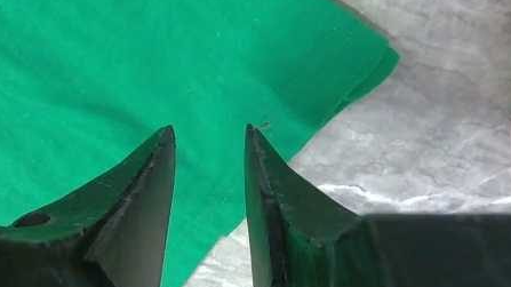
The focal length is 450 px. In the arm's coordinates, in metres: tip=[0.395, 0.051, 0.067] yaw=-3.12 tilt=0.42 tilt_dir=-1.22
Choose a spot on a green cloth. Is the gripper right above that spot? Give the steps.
Green cloth: pixel (50, 10)
Where the gripper would land: (230, 67)
Gap right in the picture ≈ -0.079 m
Gap up in the picture ≈ 0.022 m
Picture right, in the arm's axes = (cos(yaw), sin(yaw)) = (cos(-3.12), sin(-3.12)) = (-1.000, -0.022)
Picture up, in the arm's axes = (-sin(yaw), cos(yaw)) = (0.022, -1.000)
Move = gap right × picture right + gap up × picture up = -0.079 × (-1.000, -0.022) + 0.022 × (0.022, -1.000) = (0.079, -0.020) m
Goal = tip + move = (0.395, 0.051) + (0.079, -0.020) = (0.474, 0.031) m
Distance to move = √(0.079² + (-0.020)²) = 0.081 m
Lined up (within 0.02 m)? 0.081 ≥ 0.02, so no
